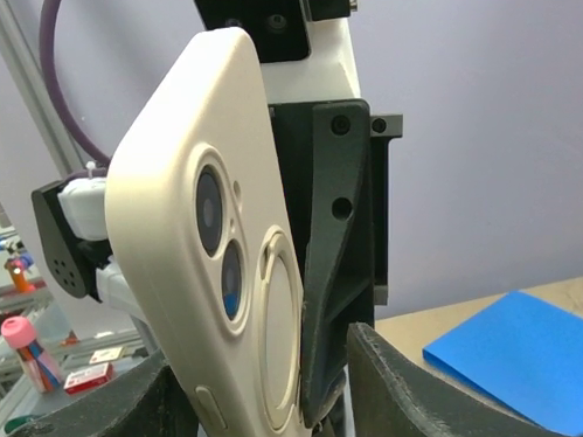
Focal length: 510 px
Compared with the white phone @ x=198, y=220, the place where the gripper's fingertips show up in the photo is lower.
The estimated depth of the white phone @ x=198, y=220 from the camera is 84 millimetres.
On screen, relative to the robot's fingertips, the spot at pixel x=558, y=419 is lower.
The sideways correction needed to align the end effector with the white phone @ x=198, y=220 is 12 millimetres to the left.
